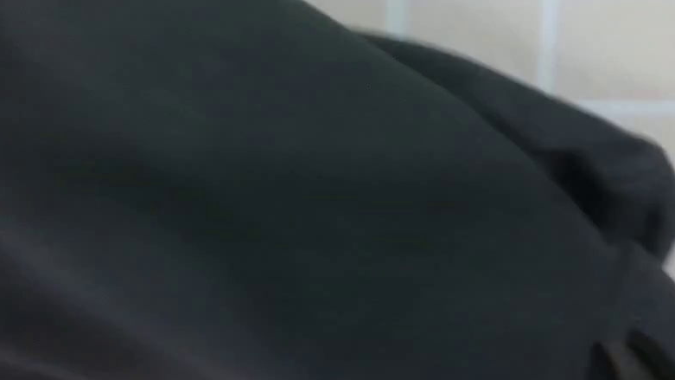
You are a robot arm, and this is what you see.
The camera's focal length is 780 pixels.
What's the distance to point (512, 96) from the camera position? About 21.8 centimeters.
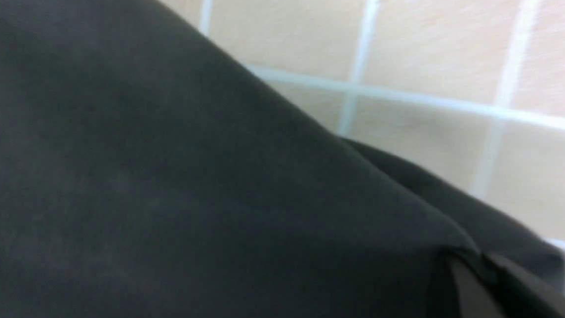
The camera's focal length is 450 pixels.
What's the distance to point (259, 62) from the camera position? About 13.6 centimeters.
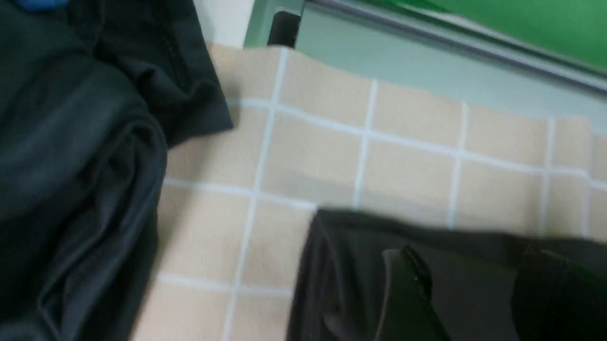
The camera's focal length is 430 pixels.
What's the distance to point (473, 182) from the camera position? About 20.6 centimeters.
